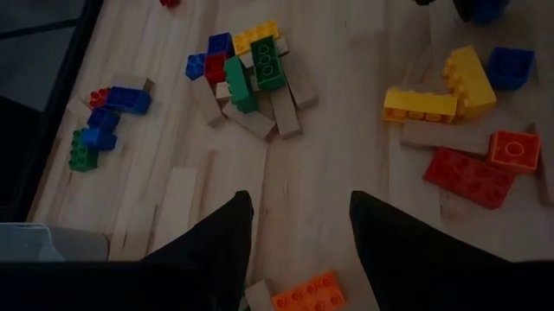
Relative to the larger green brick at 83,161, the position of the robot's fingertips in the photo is lower.
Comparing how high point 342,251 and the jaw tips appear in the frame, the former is lower.
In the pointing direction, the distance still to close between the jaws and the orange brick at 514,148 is 13.9 cm.
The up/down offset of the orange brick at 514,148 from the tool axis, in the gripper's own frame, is 2.0 cm down.
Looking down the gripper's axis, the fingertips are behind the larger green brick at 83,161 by 28.2 cm.
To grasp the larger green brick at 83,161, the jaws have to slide left.
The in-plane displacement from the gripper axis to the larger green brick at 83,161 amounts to 29.6 cm left and 8.7 cm down.
